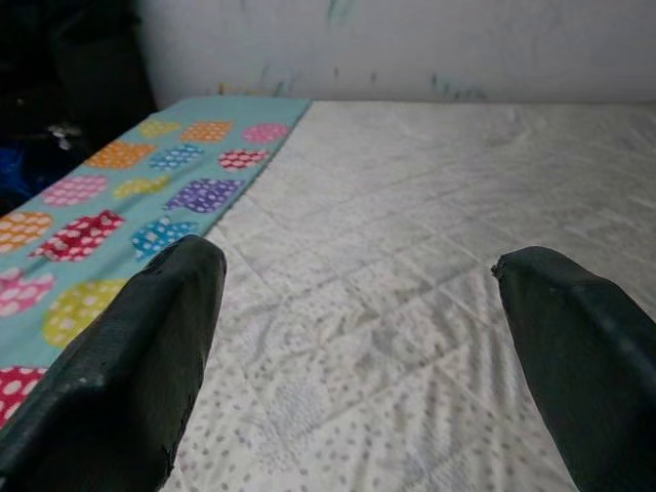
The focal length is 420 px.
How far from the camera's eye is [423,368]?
496 millimetres

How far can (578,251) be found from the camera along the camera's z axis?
0.658 metres

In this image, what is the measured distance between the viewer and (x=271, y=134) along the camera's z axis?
44.56 inches

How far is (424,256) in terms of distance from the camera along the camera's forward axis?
669 mm

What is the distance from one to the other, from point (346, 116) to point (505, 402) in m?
0.960

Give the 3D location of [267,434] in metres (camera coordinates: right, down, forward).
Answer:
(-0.065, 0.202, 0.442)

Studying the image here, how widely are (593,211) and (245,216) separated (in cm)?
64.0

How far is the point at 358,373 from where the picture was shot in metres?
0.495

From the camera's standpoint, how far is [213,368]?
0.520m

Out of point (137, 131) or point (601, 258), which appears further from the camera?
point (137, 131)

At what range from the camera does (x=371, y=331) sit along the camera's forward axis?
548 mm

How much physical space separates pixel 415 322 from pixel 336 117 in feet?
2.713

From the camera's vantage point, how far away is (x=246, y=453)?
1.402 ft

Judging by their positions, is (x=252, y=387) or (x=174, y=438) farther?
(x=252, y=387)

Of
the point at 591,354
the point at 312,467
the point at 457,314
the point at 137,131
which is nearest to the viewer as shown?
the point at 591,354

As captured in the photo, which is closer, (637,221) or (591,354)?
(591,354)

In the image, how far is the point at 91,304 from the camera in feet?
2.037

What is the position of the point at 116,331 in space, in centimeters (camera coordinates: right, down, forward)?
(-3.1, 1.3, 6.1)

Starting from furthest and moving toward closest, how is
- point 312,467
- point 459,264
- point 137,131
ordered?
point 137,131, point 459,264, point 312,467

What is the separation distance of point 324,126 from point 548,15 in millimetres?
679

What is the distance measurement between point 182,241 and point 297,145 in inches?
39.85

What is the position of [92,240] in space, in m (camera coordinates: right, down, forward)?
(-0.432, -0.005, 0.764)

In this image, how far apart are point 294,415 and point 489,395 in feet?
0.708
